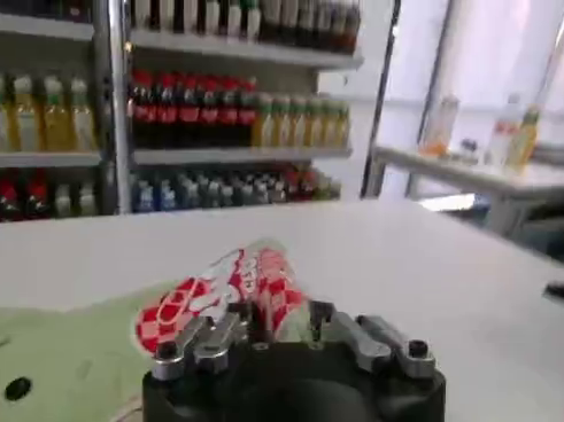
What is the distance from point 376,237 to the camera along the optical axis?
22.87 inches

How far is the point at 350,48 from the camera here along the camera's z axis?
5.025 ft

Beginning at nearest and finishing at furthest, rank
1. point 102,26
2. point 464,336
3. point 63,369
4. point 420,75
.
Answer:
point 63,369, point 464,336, point 102,26, point 420,75

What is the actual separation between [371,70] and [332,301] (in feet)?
6.32

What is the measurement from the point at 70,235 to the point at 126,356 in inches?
10.01

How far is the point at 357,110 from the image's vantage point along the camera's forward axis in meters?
2.15

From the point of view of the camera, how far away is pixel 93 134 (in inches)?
43.90

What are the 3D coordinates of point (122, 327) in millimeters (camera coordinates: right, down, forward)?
(-133, 97, 305)

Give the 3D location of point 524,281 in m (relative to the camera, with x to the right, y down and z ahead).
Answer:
(0.309, 0.090, 0.500)

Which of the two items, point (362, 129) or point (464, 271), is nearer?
point (464, 271)

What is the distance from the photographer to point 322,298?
0.40m

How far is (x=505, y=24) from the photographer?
2779 mm

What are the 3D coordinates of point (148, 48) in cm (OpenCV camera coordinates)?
(-48.2, -58.7, 134.3)

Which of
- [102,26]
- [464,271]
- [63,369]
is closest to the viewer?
[63,369]

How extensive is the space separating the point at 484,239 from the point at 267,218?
35.3cm

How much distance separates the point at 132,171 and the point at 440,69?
2271mm

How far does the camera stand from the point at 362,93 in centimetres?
209.8

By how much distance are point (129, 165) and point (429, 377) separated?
1.13 m

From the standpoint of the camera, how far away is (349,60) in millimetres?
1550

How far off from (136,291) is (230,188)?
3.467 ft

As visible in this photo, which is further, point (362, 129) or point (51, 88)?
point (362, 129)

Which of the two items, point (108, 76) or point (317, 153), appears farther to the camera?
point (317, 153)

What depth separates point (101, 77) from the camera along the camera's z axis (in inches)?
41.09
